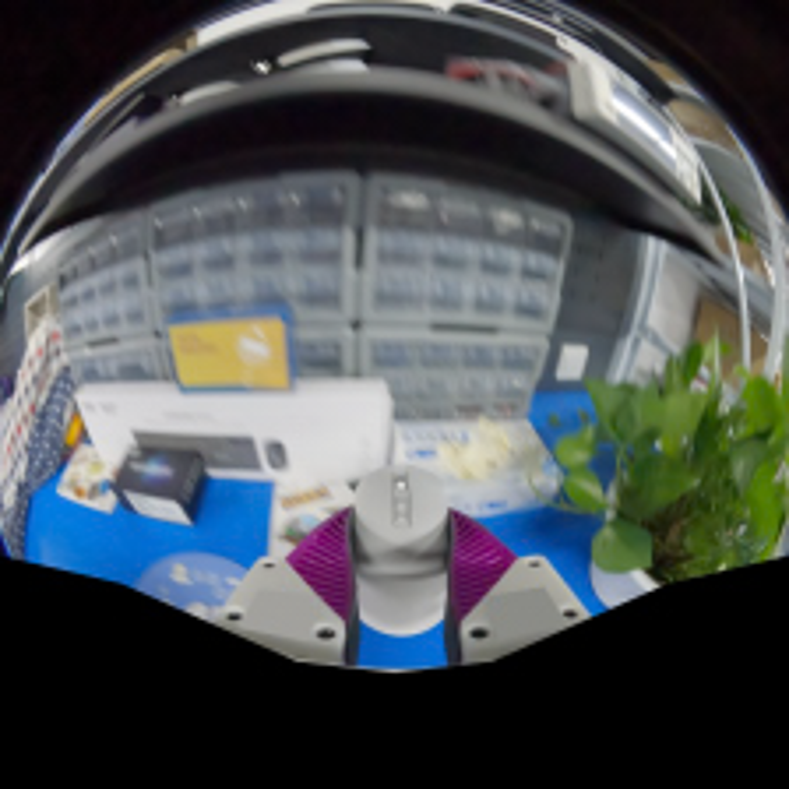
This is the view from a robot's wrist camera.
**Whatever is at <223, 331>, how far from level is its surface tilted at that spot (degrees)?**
87°.

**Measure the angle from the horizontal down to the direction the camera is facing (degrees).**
32°.

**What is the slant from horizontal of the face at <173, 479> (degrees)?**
2°.

